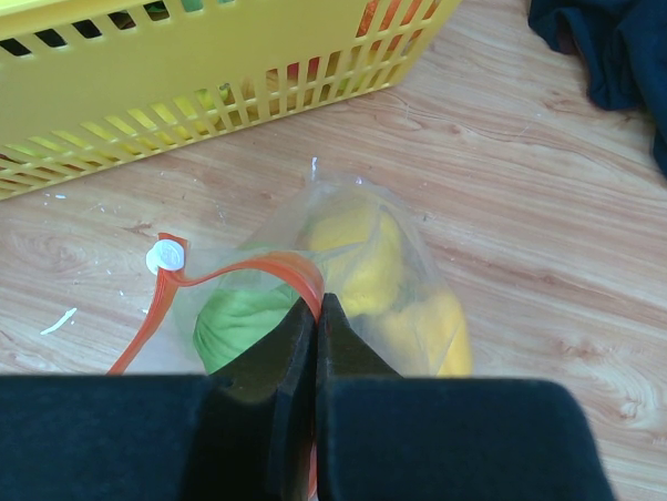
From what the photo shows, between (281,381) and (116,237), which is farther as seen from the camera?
(116,237)

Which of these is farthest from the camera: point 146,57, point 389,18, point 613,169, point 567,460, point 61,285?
point 613,169

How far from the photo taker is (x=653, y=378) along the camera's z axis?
0.38 meters

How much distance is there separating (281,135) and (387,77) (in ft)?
0.34

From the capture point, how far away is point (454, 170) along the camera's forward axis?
39.2 cm

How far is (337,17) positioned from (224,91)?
0.10 metres

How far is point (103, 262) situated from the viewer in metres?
0.37

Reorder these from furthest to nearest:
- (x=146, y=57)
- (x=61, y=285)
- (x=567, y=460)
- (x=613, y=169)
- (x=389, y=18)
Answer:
(x=613, y=169) → (x=61, y=285) → (x=389, y=18) → (x=146, y=57) → (x=567, y=460)

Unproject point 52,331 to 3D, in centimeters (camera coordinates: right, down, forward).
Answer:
(-23.4, 6.8, 35.8)

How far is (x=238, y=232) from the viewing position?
0.38 metres

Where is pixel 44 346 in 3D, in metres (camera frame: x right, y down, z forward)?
(-0.239, 0.079, 0.357)

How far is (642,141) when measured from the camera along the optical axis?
15.89 inches

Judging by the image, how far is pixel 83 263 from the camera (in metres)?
0.37

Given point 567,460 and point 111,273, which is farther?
point 111,273

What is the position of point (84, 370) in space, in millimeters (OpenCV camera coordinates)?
(-206, 99, 356)

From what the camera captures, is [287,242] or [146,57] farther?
[287,242]

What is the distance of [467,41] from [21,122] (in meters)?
0.37

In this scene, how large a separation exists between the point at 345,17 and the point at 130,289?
0.27 meters

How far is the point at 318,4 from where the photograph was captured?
8.70 inches

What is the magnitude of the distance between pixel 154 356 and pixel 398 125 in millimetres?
295

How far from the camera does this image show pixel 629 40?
13.79 inches

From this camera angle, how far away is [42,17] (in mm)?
156

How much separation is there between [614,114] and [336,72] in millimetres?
283
